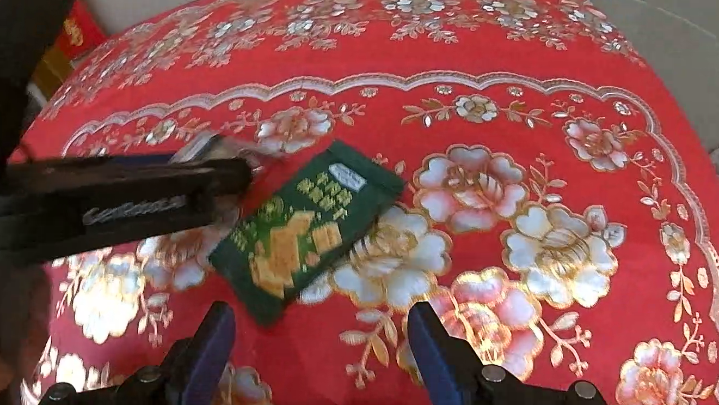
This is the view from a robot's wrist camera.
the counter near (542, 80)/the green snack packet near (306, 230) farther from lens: counter
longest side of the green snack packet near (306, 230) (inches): 3.7
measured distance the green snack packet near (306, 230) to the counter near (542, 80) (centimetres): 20.1
